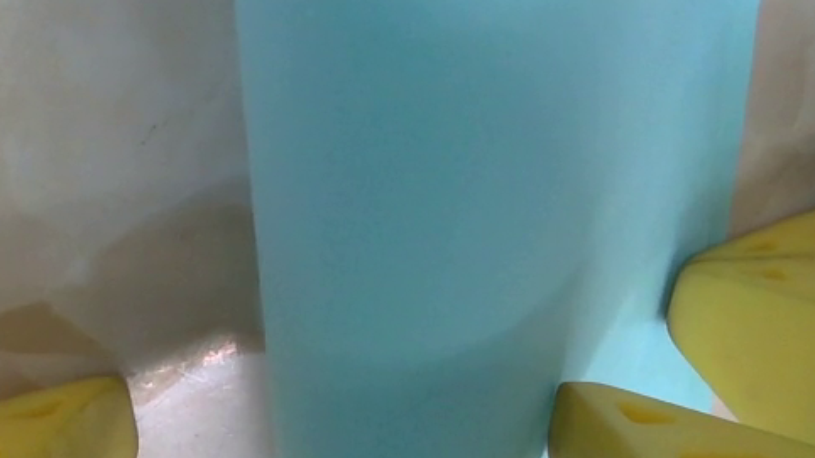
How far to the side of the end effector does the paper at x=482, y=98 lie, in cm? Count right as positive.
+1.8
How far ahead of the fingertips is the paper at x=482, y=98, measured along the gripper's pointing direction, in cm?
1.4
